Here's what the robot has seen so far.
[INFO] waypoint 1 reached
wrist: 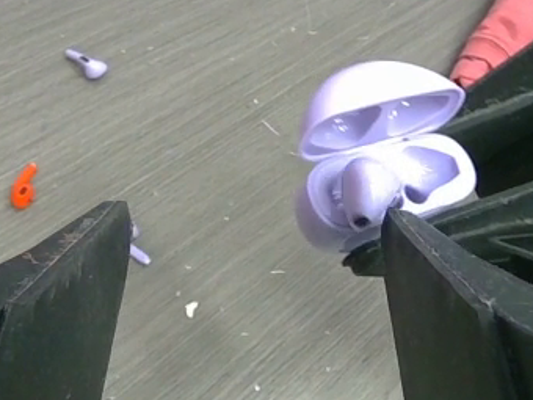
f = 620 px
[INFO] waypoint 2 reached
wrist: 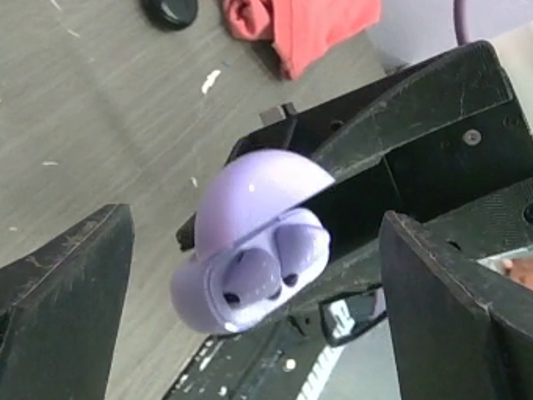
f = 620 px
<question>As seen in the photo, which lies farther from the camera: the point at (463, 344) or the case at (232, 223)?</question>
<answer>the case at (232, 223)</answer>
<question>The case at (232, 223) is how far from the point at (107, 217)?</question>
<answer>1.2 in</answer>
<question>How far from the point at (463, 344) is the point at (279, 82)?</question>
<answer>20.2 in</answer>
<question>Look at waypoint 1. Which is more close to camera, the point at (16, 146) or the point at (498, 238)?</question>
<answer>the point at (498, 238)</answer>
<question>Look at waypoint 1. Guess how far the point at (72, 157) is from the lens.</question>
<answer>16.3 in</answer>
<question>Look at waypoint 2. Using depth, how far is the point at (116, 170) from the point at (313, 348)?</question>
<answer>9.9 in</answer>
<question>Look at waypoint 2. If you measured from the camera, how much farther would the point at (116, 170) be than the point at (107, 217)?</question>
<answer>11.8 in</answer>
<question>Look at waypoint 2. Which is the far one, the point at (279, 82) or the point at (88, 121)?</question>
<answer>the point at (279, 82)</answer>
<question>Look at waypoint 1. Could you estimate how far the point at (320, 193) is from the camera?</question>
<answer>6.0 in</answer>
